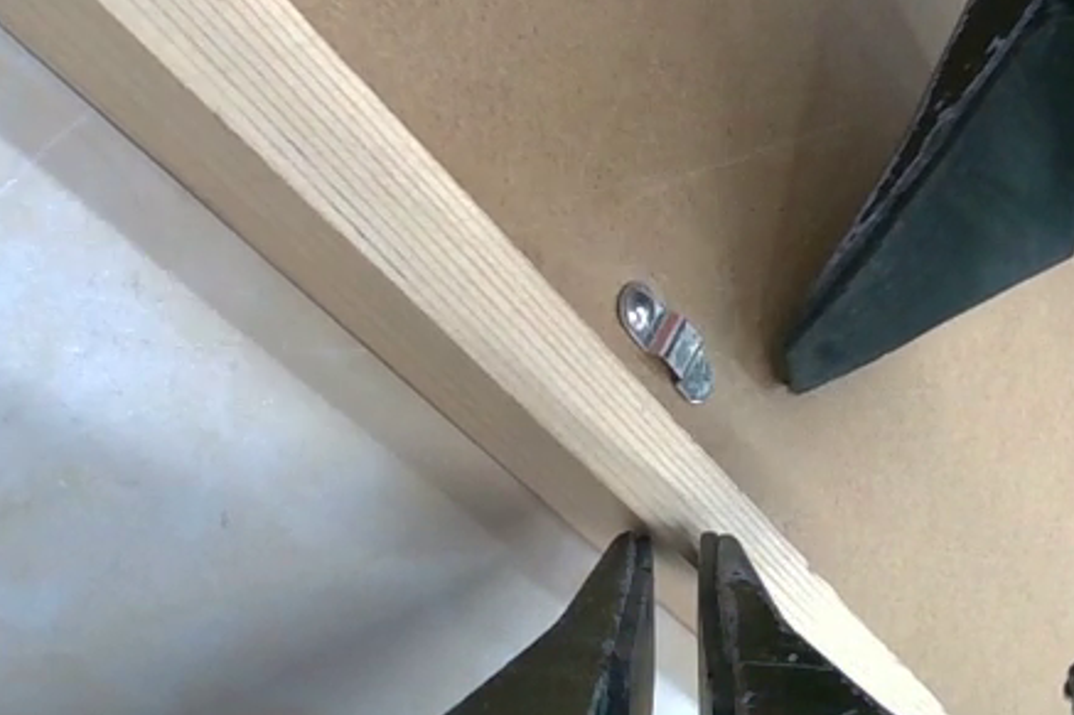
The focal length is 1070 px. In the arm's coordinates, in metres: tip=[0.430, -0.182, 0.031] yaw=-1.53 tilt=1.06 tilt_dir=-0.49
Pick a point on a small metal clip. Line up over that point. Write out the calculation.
Small metal clip: pixel (664, 337)
Going straight down, the gripper lands at: (674, 565)
Error right in the picture ≈ 0.004 m
Error up in the picture ≈ 0.033 m
Picture right, in the arm's axes = (cos(yaw), sin(yaw)) = (cos(-1.53), sin(-1.53)) = (0.041, -0.999)
Picture up, in the arm's axes = (-sin(yaw), cos(yaw)) = (0.999, 0.041)
Move = error right · picture right + error up · picture up = 0.004 · (0.041, -0.999) + 0.033 · (0.999, 0.041) = (0.033, -0.003) m
New position = tip + move = (0.430, -0.182) + (0.033, -0.003) = (0.463, -0.185) m
Length of the move = √(0.033² + (-0.003)²) = 0.033 m
Lined up to begin with (within 0.02 m)? 0.033 ≥ 0.02, so no
